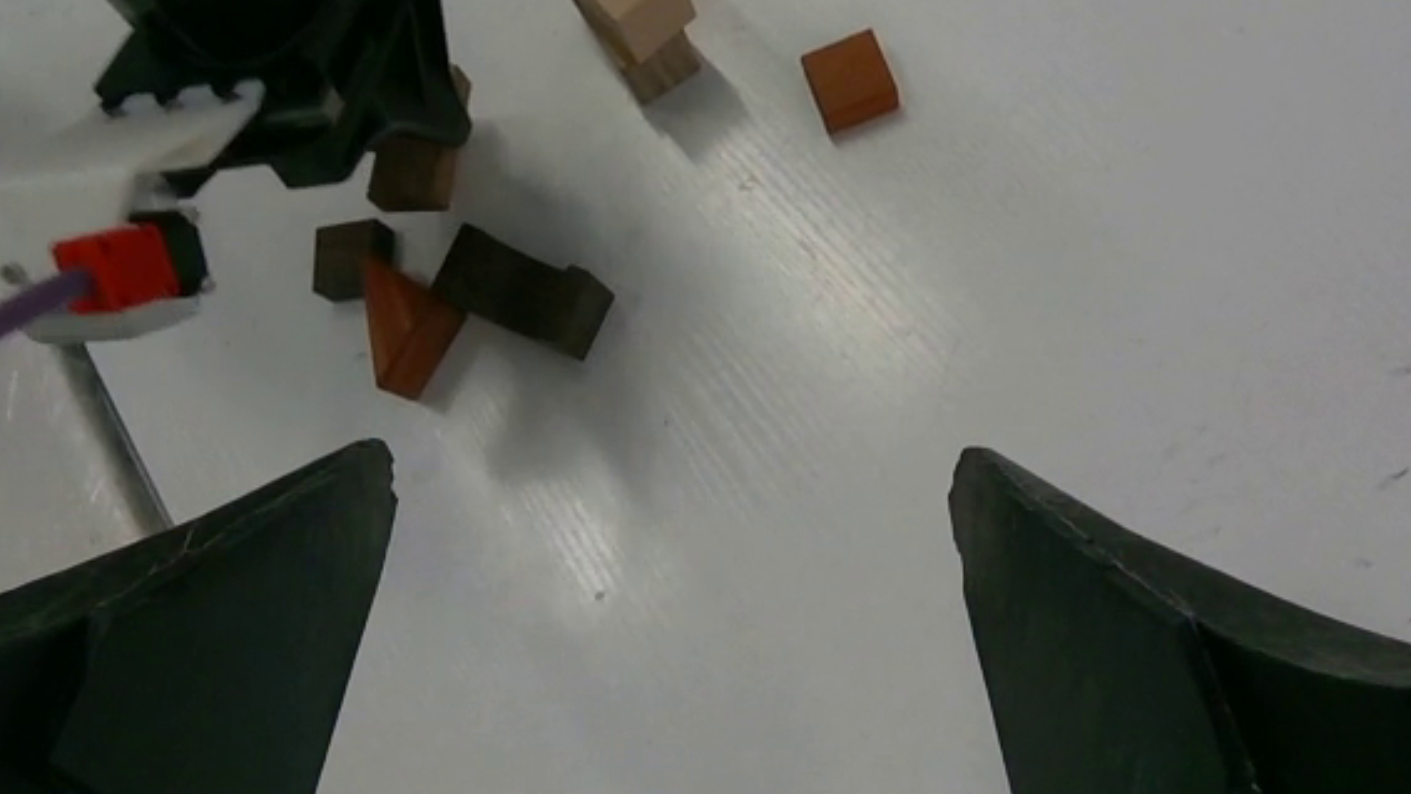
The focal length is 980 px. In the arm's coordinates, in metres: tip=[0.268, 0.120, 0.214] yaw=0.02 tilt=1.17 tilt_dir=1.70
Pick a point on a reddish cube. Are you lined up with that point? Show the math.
Reddish cube: pixel (852, 80)
Where the gripper would land, going straight down: (842, 556)
Error right in the image ≈ 0.012 m
Error up in the image ≈ 0.176 m
Image right, in the arm's axes = (cos(yaw), sin(yaw)) = (cos(0.02), sin(0.02)) = (1.000, 0.020)
Image up, in the arm's axes = (-sin(yaw), cos(yaw)) = (-0.020, 1.000)
Move = error right * image right + error up * image up = 0.012 * (1.000, 0.020) + 0.176 * (-0.020, 1.000) = (0.008, 0.176) m
Goal = tip + move = (0.268, 0.120) + (0.008, 0.176) = (0.276, 0.296) m
Distance to move = sqrt(0.008^2 + 0.176^2) = 0.176 m
Lined up (within 0.02 m)? 0.176 >= 0.02, so no
